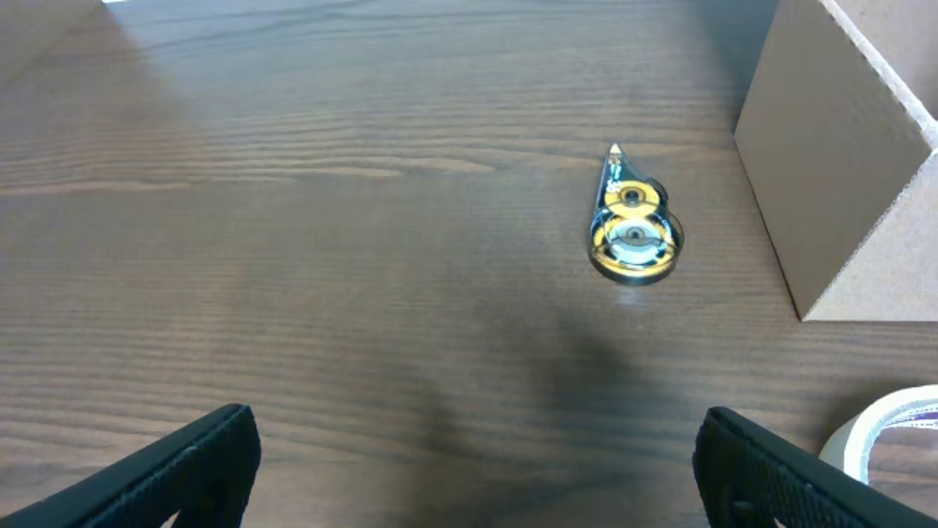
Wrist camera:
Q1. Give the black correction-tape dispenser's location relative to the fingertip point as (x, y, z) in millimeters; axes follow the camera with x right, y down, z forward.
A1. (85, -50, 150)

Q2. Using camera axes x right, y down, z forward, what displacement in millimeters would take the gripper's fingertips to the tape roll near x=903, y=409?
A2. (155, 18, 73)

